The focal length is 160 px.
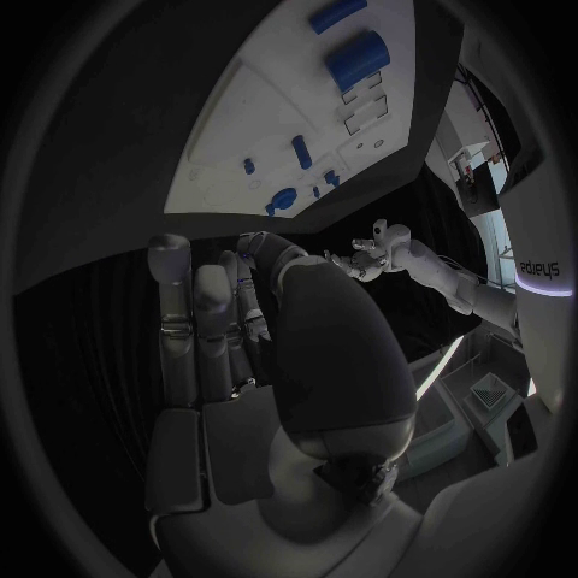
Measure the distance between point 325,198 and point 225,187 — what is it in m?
0.339

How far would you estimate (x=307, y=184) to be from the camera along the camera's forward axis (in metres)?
0.343

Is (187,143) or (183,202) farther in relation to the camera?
(183,202)

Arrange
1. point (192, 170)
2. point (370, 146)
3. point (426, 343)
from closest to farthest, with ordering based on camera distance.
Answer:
point (192, 170)
point (370, 146)
point (426, 343)

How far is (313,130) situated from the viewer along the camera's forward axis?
18.1 centimetres

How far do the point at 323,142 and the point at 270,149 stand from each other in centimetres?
10.1

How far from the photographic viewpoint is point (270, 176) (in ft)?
0.836

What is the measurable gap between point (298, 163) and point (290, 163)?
1.7 cm

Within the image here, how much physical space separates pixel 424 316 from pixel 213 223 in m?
1.506

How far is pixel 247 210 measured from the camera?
343mm

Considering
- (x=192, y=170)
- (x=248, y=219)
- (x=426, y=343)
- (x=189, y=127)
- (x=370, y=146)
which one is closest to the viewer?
(x=189, y=127)

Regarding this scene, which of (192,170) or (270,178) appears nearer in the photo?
(192,170)

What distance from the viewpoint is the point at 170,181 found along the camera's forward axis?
0.171 metres

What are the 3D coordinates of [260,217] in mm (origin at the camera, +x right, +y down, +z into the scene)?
(-65, -153, 417)

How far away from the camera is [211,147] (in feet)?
0.464

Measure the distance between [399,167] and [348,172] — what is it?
24.8 cm

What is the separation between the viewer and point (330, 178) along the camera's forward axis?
30.9cm

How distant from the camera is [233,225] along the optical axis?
390 millimetres

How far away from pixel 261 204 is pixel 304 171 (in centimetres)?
11.3

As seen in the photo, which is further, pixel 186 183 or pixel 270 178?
pixel 270 178

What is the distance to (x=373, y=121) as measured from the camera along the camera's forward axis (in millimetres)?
188

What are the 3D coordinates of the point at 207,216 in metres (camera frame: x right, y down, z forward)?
(-0.158, -0.118, 0.296)

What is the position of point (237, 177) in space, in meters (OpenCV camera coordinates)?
(-0.075, -0.141, 0.229)
